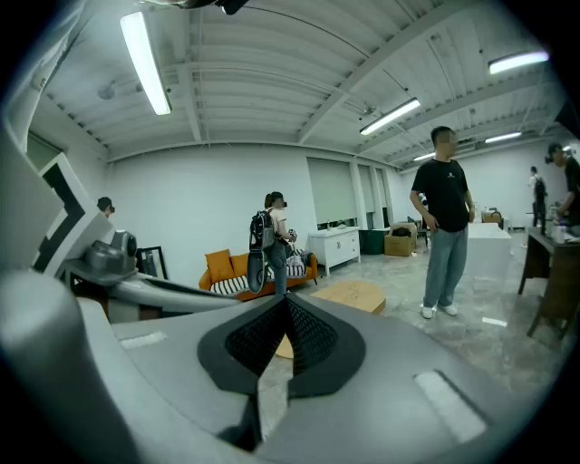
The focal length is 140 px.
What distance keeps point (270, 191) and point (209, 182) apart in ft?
3.628

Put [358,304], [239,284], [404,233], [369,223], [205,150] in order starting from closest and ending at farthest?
[358,304] < [239,284] < [205,150] < [404,233] < [369,223]

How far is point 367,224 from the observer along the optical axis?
3.928 m

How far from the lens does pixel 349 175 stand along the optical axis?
353.5 cm

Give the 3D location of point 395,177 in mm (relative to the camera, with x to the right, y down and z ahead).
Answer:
(4005, -1969, 4215)

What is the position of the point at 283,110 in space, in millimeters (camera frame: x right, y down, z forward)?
(-93, -1905, 1779)

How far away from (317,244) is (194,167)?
266.8 cm

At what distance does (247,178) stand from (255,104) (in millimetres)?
1241

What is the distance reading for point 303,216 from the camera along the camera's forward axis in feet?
9.142

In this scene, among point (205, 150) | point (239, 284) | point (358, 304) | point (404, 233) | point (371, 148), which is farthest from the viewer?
point (371, 148)

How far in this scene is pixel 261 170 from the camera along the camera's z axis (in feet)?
8.098

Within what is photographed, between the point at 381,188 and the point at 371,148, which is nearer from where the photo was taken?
the point at 371,148

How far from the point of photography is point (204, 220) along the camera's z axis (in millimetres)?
2089

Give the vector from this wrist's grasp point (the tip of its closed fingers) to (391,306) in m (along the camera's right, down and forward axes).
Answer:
(1.173, 0.824, 1.111)

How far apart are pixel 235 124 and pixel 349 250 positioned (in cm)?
317.6

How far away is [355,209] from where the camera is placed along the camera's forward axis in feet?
11.812

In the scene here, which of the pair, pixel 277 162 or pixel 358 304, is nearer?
pixel 358 304

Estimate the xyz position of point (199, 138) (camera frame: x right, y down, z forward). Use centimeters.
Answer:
(-145.4, -149.0, 175.9)

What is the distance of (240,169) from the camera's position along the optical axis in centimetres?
232.0

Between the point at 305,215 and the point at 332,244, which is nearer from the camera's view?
the point at 332,244

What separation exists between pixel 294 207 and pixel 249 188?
930 millimetres

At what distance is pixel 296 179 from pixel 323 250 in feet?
4.995

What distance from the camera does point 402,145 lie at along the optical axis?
288.7 cm

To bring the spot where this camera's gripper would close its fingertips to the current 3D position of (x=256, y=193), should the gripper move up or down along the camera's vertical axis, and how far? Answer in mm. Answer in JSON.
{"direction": "up", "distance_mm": 712}

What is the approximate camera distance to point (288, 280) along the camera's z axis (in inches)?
75.46

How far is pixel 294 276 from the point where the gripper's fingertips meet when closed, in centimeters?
194.6

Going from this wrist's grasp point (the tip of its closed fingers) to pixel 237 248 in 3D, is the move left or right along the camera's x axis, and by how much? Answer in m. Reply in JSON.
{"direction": "left", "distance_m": 0.881}
